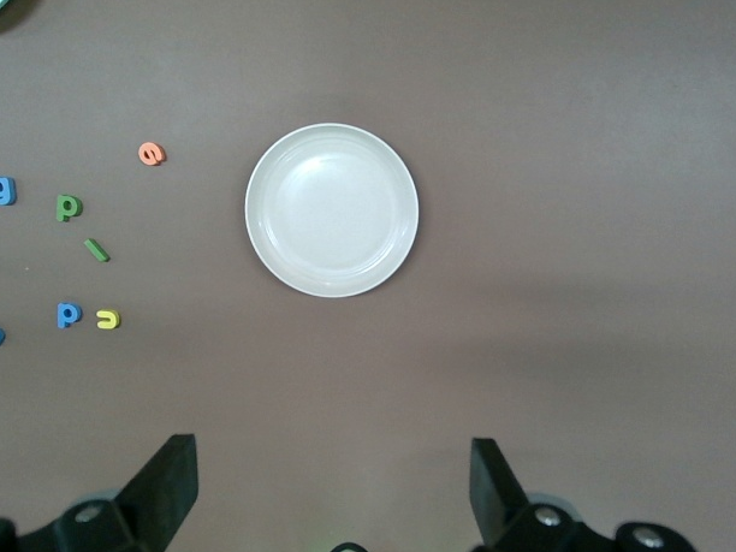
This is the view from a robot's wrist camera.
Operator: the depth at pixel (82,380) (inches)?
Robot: 24.1 in, roughly.
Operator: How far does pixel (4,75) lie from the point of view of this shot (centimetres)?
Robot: It's roughly 53.2 cm from the lens.
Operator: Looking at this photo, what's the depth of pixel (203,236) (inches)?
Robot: It's 22.4 in away.
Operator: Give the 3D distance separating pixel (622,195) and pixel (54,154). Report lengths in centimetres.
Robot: I get 67.5 cm.
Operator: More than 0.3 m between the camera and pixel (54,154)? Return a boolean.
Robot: True
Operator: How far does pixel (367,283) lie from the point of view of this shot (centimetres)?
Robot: It's 55.9 cm away.
